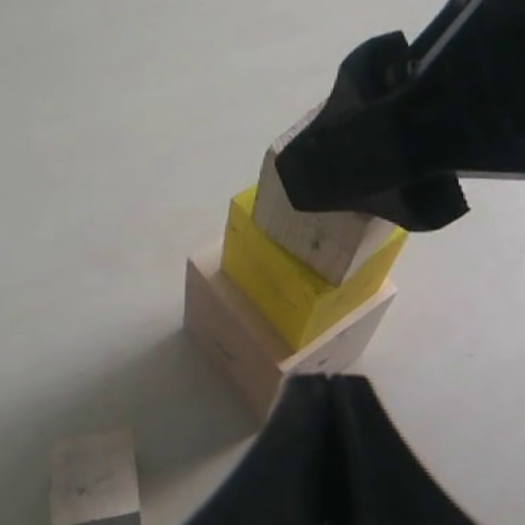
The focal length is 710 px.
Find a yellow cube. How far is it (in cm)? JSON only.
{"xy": [296, 300], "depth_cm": 31.5}
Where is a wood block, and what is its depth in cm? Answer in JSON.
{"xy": [94, 505], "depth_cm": 32.8}
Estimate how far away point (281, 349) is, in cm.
34.3
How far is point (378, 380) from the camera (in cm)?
43.2
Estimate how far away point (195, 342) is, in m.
0.421
